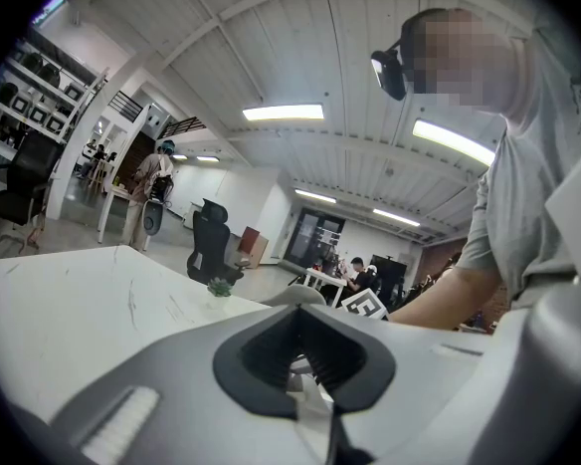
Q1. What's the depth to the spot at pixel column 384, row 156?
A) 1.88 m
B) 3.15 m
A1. A

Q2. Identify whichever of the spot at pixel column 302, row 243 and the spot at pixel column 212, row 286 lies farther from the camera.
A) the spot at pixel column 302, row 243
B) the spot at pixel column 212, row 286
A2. A

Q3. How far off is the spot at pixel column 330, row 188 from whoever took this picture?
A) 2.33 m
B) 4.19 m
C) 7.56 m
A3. B

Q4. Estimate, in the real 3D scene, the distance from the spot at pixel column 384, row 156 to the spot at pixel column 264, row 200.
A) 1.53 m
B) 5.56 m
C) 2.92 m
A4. C

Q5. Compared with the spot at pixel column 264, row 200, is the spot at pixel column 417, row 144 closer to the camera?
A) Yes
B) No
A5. A

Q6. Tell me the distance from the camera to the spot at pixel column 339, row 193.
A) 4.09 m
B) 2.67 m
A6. A

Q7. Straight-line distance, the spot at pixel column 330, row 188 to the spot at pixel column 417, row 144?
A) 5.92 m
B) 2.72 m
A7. B

